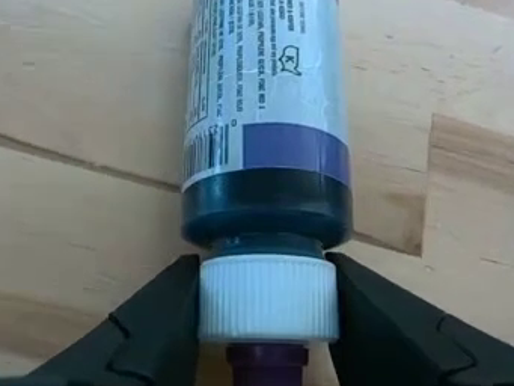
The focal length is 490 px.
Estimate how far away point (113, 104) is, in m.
0.123
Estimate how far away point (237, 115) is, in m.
0.089
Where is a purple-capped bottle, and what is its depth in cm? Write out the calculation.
Pixel: (266, 189)
Opposite edges: (183, 199), (350, 199)
Size in the image = 350 − 183 = 167 px
Actual size ≈ 3.1 cm
Distance = focal length × actual size ÷ size in the image = 490 × 3.1 ÷ 167 = 9.1 cm
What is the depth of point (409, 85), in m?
0.141
